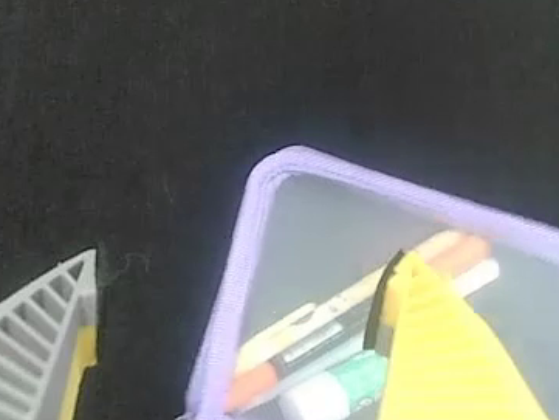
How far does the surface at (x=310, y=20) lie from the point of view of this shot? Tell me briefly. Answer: The depth is 330 millimetres.
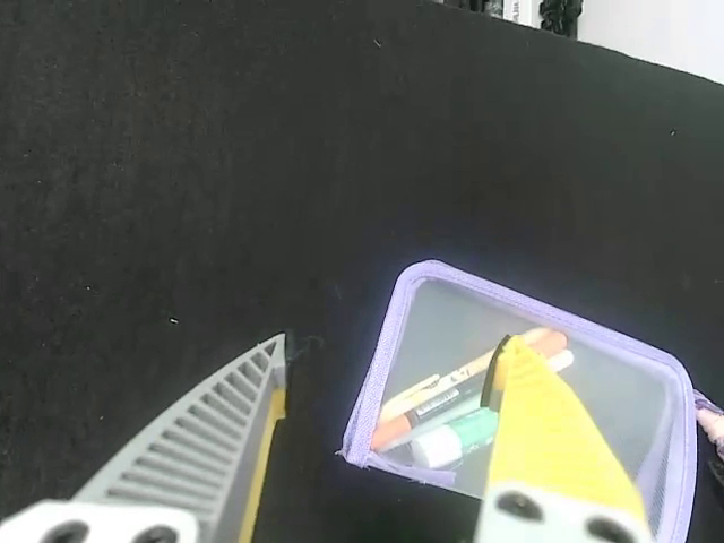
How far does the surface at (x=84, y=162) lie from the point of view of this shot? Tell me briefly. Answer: The depth is 286 millimetres.
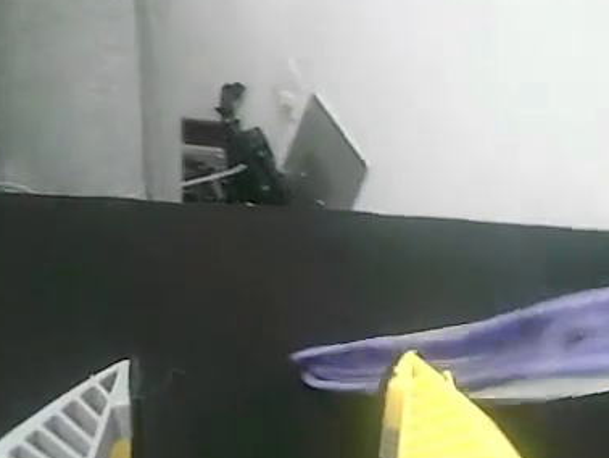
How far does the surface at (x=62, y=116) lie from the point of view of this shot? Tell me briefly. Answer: The depth is 535 millimetres.
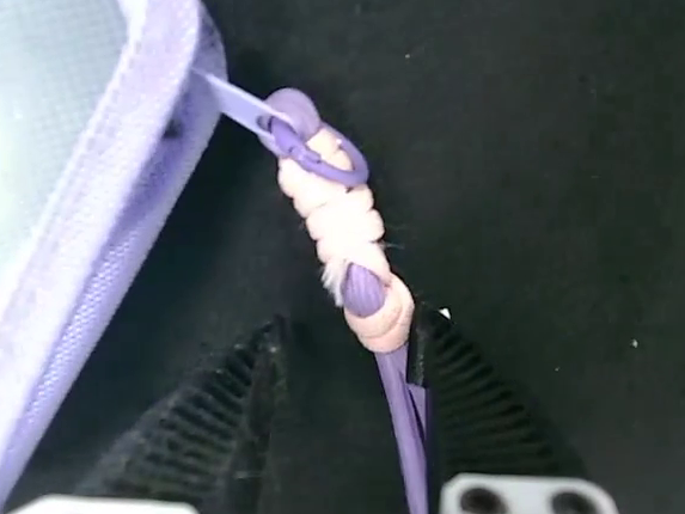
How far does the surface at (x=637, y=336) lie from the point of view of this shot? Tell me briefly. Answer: The depth is 156 millimetres.
